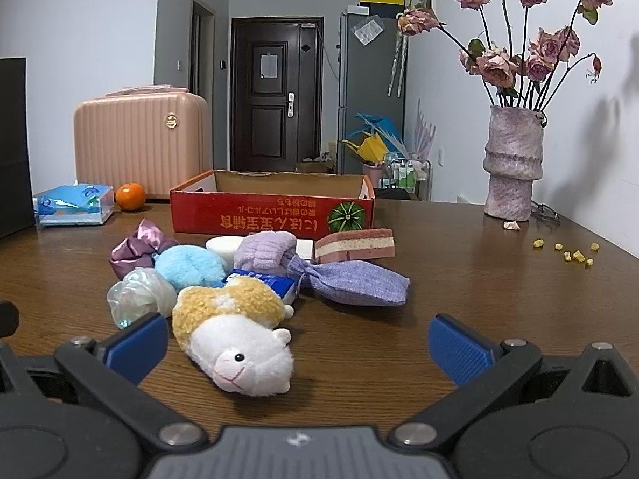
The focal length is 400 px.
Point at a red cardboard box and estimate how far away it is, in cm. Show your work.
Location: (312, 206)
Opposite edges: (171, 201), (372, 208)
Apparent size = √((372 - 171)² + (208 - 201)²) = 201 px
Real size ≈ 32.1 cm
Depth = focal length · real size / apparent size = 400 · 32.1 / 201 = 63.9 cm
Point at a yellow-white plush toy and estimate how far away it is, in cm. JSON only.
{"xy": [225, 328], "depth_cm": 28.0}
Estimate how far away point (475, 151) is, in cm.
155.3
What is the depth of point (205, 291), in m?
0.317
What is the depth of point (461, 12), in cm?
162.3
